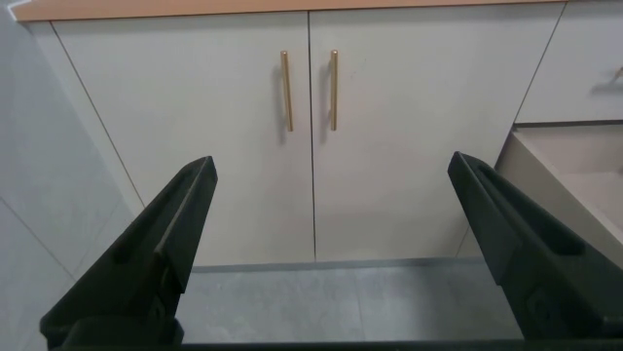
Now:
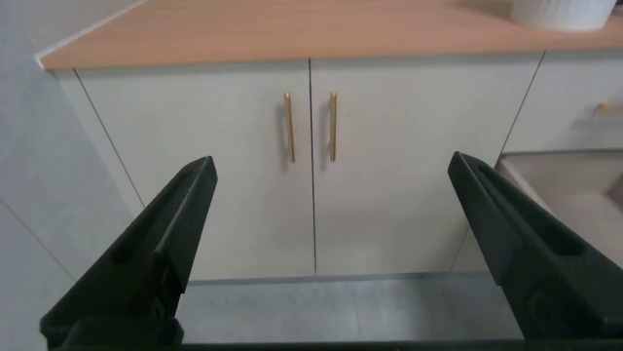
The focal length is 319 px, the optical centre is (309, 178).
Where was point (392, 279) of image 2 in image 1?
[395, 266]
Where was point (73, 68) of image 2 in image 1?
[50, 22]
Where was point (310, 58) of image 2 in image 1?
[309, 10]
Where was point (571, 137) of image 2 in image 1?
[590, 106]
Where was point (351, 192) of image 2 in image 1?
[354, 168]
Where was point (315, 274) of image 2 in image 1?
[315, 260]
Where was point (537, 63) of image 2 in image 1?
[557, 18]
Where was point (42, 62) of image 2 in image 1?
[14, 13]
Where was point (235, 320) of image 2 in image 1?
[230, 308]
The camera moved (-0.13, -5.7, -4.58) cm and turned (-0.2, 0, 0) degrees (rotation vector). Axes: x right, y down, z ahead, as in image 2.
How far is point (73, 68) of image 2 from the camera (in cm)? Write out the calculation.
In image 1: (50, 22)
Lens distortion: small
With the camera's turn undone = (50, 22) rotated by (0.2, 0, 0) degrees = (50, 21)
Disparity in y = 21 - 68 = -47 px
Pixels from centre = 21 - 178 = -157 px
Depth = (focal length * move down - pixels from centre * move ahead) / disparity = (319 * (-5.7) - (-157) * (-4.58)) / (-47) = (-1818.3 - 719.06) / (-47) = -2537.36 / (-47) = 54.0 cm
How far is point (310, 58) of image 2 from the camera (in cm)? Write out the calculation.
In image 1: (309, 10)
Lens distortion: small
With the camera's turn undone = (309, 10) rotated by (0.2, 0, 0) degrees = (309, 9)
Disparity in y = 9 - 58 = -49 px
Pixels from centre = 9 - 178 = -169 px
Depth = (focal length * move down - pixels from centre * move ahead) / disparity = (319 * (-5.7) - (-169) * (-4.58)) / (-49) = (-1818.3 - 774.02) / (-49) = -2592.32 / (-49) = 52.9 cm
